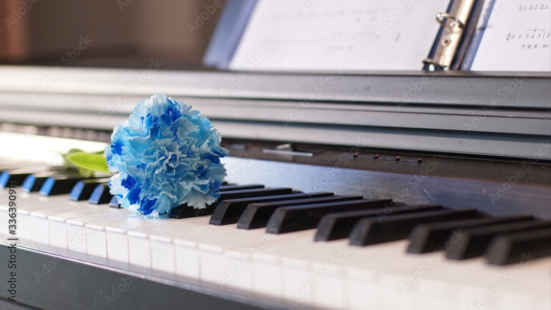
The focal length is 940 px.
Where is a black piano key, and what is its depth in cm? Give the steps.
Location: (400, 225)
Endpoints: (349, 237), (475, 210)
Size in pixels = √((475 - 349)² + (237 - 210)²) = 129 px
Actual size ≈ 7.4 cm
Depth = focal length · actual size / size in pixels = 940 · 7.4 / 129 = 53.9 cm
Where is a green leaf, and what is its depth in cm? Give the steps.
Location: (89, 161)
Endpoints: (67, 156), (106, 166)
Size in pixels = √((106 - 67)² + (166 - 156)²) = 40 px
Actual size ≈ 3.2 cm
Depth = focal length · actual size / size in pixels = 940 · 3.2 / 40 = 75.2 cm
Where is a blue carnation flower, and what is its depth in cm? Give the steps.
Location: (165, 158)
Endpoints: (108, 168), (226, 150)
Size in pixels = √((226 - 108)² + (168 - 150)²) = 119 px
Actual size ≈ 8.1 cm
Depth = focal length · actual size / size in pixels = 940 · 8.1 / 119 = 64.0 cm
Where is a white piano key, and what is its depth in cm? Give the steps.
Location: (233, 256)
Endpoints: (201, 272), (303, 232)
Size in pixels = √((303 - 201)² + (272 - 232)²) = 110 px
Actual size ≈ 6.3 cm
Depth = focal length · actual size / size in pixels = 940 · 6.3 / 110 = 53.8 cm
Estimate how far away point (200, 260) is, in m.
0.553
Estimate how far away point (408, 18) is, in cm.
76.3
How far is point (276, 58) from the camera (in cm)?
84.5
